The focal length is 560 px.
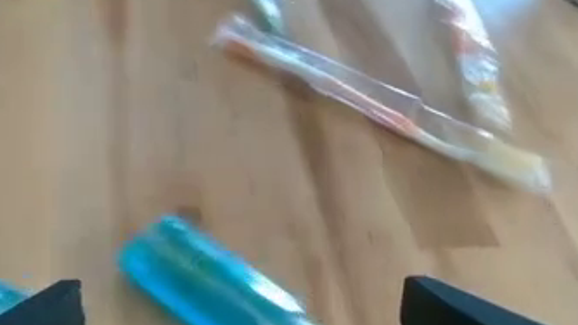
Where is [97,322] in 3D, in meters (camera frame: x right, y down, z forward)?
(-0.073, 0.062, 0.204)

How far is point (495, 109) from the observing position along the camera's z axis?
358 mm

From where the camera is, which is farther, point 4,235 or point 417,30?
point 417,30

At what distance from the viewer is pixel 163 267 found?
0.687ft

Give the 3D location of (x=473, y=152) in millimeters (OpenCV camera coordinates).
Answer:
(98, -4, 325)

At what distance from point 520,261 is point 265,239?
0.405 ft

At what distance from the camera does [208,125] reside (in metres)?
0.30

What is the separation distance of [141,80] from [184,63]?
3.1cm

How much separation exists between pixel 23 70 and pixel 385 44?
9.04 inches

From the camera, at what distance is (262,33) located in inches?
14.37

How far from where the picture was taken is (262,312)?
0.671 ft

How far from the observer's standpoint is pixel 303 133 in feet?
1.01

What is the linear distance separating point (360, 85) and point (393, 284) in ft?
0.45

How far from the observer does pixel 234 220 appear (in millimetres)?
256

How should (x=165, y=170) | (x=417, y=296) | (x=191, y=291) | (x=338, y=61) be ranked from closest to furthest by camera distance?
1. (x=417, y=296)
2. (x=191, y=291)
3. (x=165, y=170)
4. (x=338, y=61)

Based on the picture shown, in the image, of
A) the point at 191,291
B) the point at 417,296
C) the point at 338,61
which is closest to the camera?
the point at 417,296

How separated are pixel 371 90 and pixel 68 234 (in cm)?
19.8

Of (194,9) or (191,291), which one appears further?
(194,9)

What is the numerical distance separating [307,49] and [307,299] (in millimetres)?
181

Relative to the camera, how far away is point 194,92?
31.0 centimetres

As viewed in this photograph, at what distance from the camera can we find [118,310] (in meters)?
0.21

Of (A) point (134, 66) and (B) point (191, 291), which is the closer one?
(B) point (191, 291)

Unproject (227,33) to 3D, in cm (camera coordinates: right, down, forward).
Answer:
(-3.9, -8.0, 35.4)
